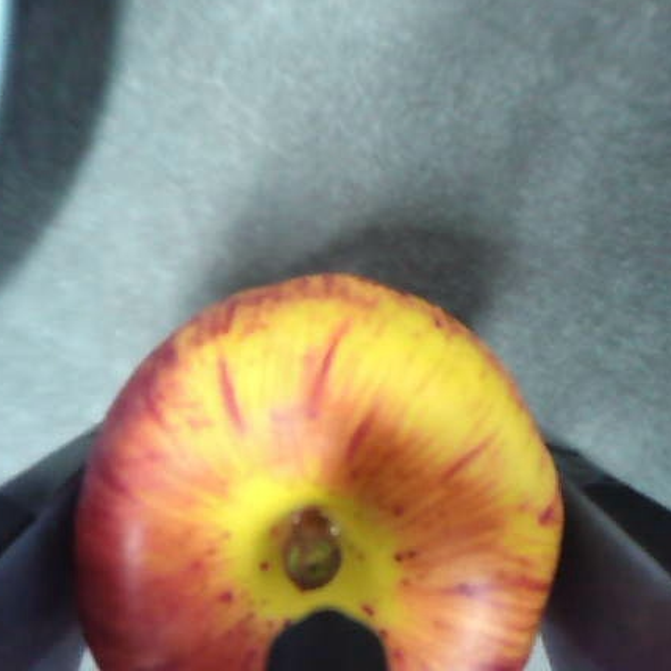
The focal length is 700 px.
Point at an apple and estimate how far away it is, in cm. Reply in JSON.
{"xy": [322, 448], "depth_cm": 8.6}
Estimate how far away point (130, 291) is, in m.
0.152
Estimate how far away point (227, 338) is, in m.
0.092
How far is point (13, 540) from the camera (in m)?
0.086
